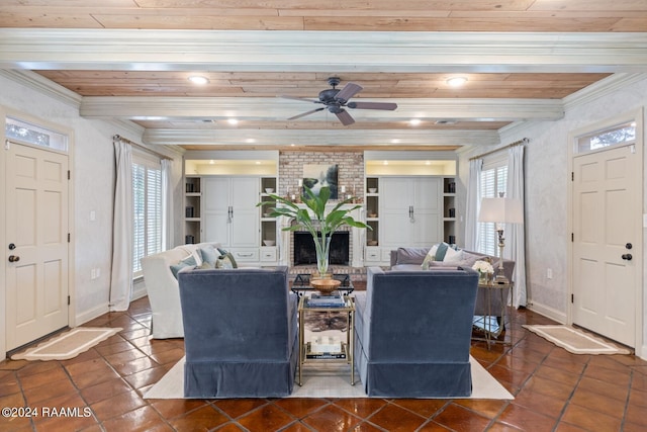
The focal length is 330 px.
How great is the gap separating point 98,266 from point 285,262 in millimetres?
3522

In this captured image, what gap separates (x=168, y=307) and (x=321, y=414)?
2.19 m

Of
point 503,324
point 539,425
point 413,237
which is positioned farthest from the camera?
point 413,237

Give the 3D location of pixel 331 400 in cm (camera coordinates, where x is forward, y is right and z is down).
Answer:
(240, 5, 132)

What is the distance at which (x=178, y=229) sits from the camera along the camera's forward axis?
7.05m

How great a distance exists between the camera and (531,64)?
2.62 m

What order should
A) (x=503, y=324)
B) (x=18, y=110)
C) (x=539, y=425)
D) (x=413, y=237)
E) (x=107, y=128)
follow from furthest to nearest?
1. (x=413, y=237)
2. (x=107, y=128)
3. (x=503, y=324)
4. (x=18, y=110)
5. (x=539, y=425)

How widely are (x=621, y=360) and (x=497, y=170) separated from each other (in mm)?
3338

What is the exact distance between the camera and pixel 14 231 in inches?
126

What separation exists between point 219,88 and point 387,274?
280 cm

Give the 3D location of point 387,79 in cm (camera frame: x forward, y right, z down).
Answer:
(338, 65, -138)

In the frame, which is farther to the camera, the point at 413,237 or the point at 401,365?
the point at 413,237

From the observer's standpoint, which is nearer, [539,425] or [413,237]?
[539,425]

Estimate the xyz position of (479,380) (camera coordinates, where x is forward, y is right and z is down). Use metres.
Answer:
(2.65, 1.24, 1.31)

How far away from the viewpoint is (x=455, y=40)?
2590mm

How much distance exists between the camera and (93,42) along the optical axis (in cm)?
257

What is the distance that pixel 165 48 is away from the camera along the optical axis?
2.59 m

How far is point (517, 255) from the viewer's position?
480 centimetres

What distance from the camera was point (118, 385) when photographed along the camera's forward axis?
2.59 m

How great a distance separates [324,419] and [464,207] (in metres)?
5.96

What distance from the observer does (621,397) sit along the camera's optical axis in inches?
95.3

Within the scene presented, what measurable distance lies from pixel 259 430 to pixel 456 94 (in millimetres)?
3858

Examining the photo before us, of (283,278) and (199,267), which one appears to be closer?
(283,278)
